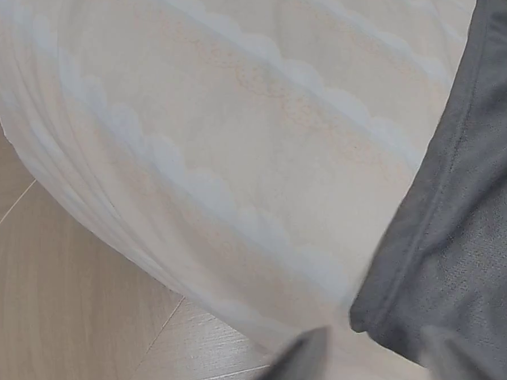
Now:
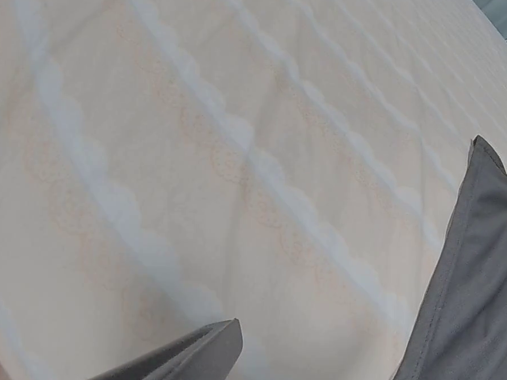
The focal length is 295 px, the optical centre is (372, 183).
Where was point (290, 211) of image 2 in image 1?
[320, 6]
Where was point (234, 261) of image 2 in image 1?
[281, 28]
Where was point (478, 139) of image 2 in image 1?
out of view
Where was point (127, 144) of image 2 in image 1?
out of view
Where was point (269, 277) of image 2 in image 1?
[312, 37]
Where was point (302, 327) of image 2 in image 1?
[347, 67]
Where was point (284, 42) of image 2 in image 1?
out of view
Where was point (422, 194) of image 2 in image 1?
[436, 9]
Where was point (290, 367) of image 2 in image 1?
[342, 92]
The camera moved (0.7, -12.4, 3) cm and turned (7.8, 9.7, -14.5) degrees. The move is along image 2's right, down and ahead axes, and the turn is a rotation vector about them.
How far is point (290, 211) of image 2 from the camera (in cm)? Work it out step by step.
In image 1: (320, 6)
Lens distortion: too large to triangulate
Estimated depth ≈ 16.5 cm
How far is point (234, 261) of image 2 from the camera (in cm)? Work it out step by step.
In image 1: (281, 28)
Lens distortion: too large to triangulate
Estimated depth ≈ 13.3 cm
